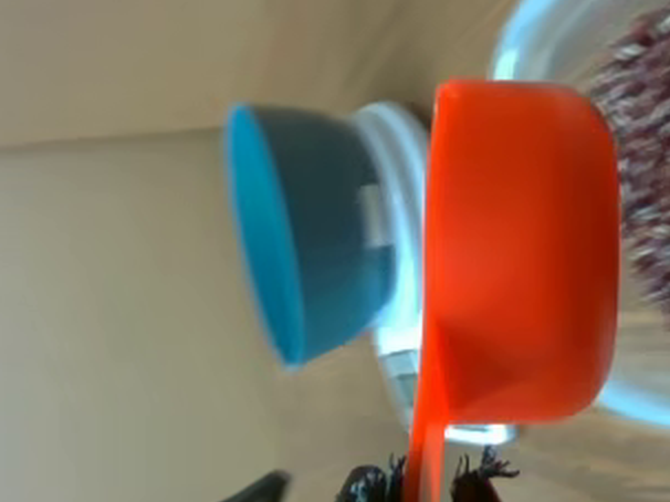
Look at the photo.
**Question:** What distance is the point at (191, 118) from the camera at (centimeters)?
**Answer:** 113.8 centimetres

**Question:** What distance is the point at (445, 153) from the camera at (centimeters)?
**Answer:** 9.6 centimetres

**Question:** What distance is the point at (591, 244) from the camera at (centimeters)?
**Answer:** 9.1 centimetres

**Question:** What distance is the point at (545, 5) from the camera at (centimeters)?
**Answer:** 17.4 centimetres

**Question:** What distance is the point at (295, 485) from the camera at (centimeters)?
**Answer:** 120.3 centimetres

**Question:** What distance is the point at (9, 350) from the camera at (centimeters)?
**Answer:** 109.9 centimetres

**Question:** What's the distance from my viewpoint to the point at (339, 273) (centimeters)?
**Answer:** 39.5 centimetres

